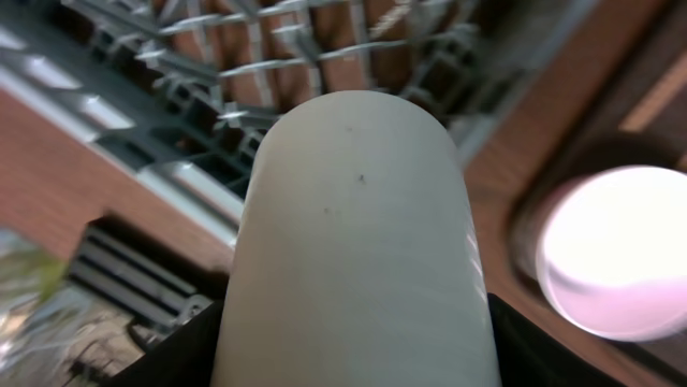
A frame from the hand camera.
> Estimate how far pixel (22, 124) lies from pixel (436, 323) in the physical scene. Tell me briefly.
Straight-line distance, pixel (436, 323) to pixel (22, 124): 37.6 cm.
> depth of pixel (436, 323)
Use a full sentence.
The z-distance from the camera to pixel (436, 323) is 6.6 cm.
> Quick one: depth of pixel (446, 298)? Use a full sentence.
From the lens, pixel (446, 298) is about 7.0 cm away.
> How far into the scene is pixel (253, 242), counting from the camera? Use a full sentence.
From the viewpoint of this photo, pixel (253, 242) is 8.1 cm away.
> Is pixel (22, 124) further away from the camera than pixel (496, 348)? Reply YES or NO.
YES
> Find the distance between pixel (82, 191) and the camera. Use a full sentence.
Pixel (82, 191) lies at roughly 29.8 cm from the camera.
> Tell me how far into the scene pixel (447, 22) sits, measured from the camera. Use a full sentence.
From where the picture was taken, pixel (447, 22) is about 24.6 cm away.
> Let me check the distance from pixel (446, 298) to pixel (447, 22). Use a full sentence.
Measured point to point, pixel (446, 298) and pixel (447, 22) are 23.3 cm apart.
